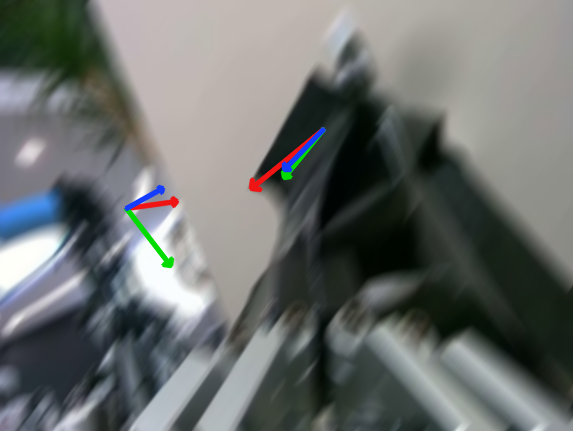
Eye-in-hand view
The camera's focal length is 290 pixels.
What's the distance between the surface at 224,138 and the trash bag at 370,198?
Looks like 567 millimetres.
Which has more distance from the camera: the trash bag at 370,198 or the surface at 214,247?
The surface at 214,247 sits farther back.
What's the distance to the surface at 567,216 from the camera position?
Estimated at 362 millimetres.
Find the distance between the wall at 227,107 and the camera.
Depth: 640 millimetres.
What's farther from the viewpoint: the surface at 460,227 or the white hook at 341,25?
The white hook at 341,25 is the farther one.
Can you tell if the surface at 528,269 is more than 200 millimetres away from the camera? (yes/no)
Yes
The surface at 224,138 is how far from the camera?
Depth: 661 millimetres.
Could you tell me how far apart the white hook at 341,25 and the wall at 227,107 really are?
Estimated: 287 millimetres.
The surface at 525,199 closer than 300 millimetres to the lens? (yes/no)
No
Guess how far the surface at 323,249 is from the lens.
The surface at 323,249 sits about 134 millimetres away.
